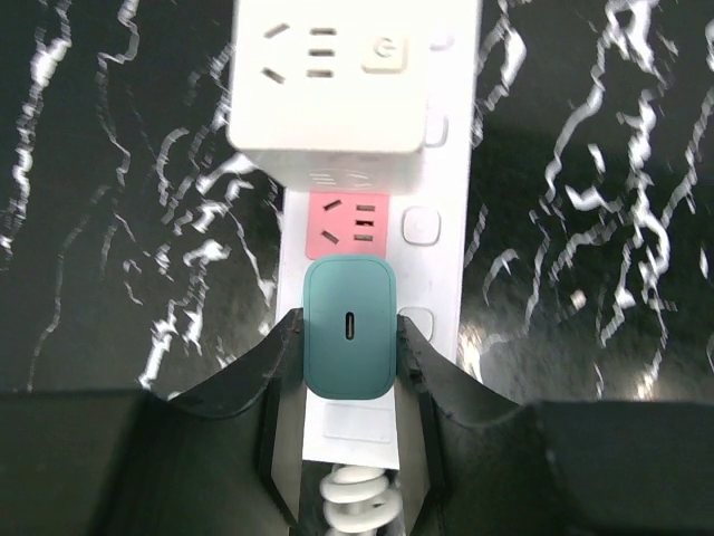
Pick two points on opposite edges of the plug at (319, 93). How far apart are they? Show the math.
Physical span ≈ 5.7 cm
Edge pixels: (231, 90), (426, 97)
Span in pixels = √((426 − 231)² + (97 − 90)²) = 195 px
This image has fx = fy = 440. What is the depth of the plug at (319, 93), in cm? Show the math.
Depth = focal length × physical span ÷ span in pixels = 440 × 5.7 ÷ 195 = 12.9 cm
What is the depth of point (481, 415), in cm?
6.9
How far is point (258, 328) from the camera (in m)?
0.217
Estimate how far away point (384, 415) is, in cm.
17.4
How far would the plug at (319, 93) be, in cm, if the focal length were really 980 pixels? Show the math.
Depth = focal length × physical span ÷ span in pixels = 980 × 5.7 ÷ 195 = 28.6 cm
